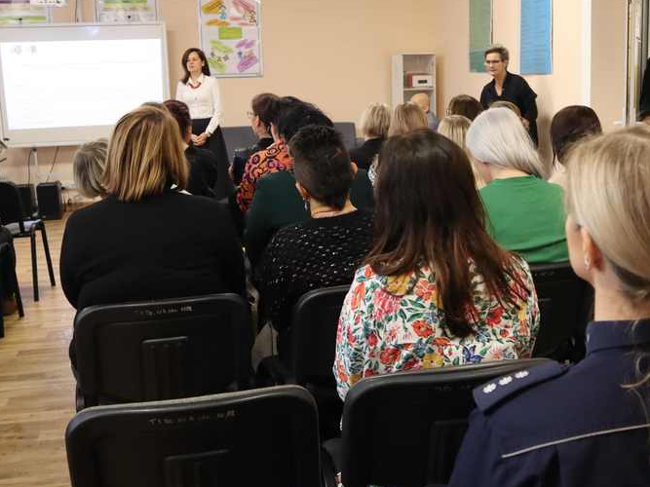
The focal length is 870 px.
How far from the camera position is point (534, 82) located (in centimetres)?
708

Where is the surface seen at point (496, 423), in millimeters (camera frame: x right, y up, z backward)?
(201, -212, -1004)

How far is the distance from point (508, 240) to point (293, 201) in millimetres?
878

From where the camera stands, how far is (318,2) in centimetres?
939

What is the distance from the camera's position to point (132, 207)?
2581 mm

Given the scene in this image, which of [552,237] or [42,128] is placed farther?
[42,128]

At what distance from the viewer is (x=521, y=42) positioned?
7253mm

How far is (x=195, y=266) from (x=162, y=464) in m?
1.03

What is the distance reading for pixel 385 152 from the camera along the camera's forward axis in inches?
77.6

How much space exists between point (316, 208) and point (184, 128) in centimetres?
203

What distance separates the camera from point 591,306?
260 centimetres

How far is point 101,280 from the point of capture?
2536 millimetres

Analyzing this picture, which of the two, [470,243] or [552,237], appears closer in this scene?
[470,243]

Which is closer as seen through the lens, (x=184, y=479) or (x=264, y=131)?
(x=184, y=479)

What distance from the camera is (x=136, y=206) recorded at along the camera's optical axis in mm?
2584

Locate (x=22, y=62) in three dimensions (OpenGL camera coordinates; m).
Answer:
(-2.89, 1.74, -8.84)

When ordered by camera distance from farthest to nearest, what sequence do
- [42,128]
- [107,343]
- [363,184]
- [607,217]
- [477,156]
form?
1. [42,128]
2. [363,184]
3. [477,156]
4. [107,343]
5. [607,217]

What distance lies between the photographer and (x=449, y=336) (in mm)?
1832

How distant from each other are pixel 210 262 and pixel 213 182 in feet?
8.31

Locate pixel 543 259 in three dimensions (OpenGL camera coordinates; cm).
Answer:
(67, -5, -261)

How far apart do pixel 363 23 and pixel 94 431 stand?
27.6 feet

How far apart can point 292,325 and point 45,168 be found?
756 centimetres

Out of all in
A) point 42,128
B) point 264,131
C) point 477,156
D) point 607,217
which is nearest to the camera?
point 607,217
